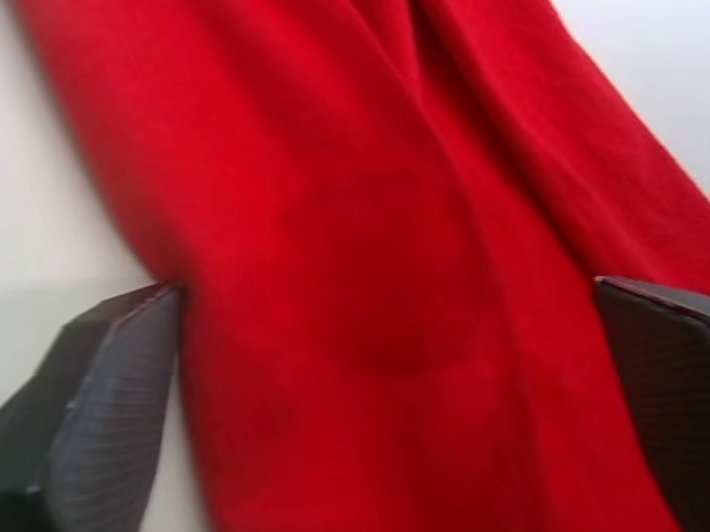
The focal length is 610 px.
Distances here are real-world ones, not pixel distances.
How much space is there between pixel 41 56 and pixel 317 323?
70 millimetres

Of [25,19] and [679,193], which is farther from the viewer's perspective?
[679,193]

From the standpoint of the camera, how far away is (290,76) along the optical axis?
12.0 cm

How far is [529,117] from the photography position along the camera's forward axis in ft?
0.513

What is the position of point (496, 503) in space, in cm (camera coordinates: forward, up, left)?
(10.0, -3.8, -2.3)

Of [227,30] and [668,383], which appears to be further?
[227,30]

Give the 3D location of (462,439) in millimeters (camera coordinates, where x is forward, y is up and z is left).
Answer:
(102, -29, -18)

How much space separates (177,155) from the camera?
0.333ft

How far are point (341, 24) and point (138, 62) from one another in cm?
4.6

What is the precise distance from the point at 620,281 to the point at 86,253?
0.290 feet

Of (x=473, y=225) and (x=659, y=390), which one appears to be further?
(x=473, y=225)

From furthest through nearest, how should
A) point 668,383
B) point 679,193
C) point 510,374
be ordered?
point 679,193 → point 510,374 → point 668,383

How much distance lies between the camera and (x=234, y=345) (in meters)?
0.093

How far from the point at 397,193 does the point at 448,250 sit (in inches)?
0.58

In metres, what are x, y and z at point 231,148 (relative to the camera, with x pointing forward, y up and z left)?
(0.108, 0.021, 0.022)

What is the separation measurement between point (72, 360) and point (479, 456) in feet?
0.217

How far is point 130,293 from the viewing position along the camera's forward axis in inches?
3.22

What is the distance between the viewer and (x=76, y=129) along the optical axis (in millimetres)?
103

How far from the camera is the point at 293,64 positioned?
0.122 meters

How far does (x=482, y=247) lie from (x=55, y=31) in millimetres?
89

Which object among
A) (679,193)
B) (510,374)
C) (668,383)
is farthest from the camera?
(679,193)

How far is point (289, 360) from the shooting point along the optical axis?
97 mm

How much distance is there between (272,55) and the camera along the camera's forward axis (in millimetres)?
121
